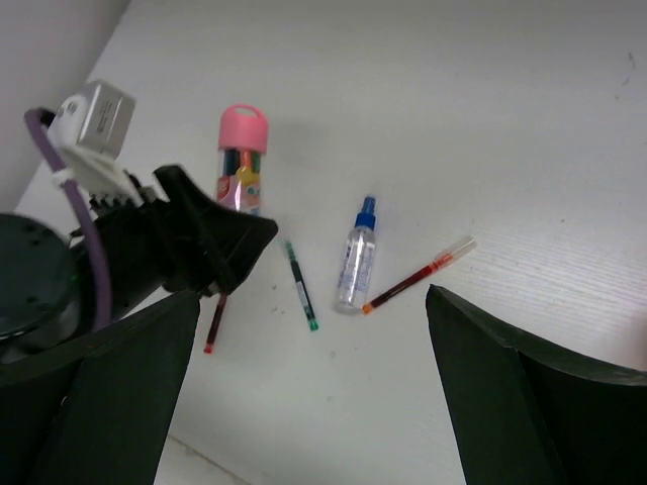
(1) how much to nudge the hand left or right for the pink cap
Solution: left 64 mm
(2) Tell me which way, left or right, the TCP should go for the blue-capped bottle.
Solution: right
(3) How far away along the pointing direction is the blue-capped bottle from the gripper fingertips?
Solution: 205 mm
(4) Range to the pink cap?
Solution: 346 mm
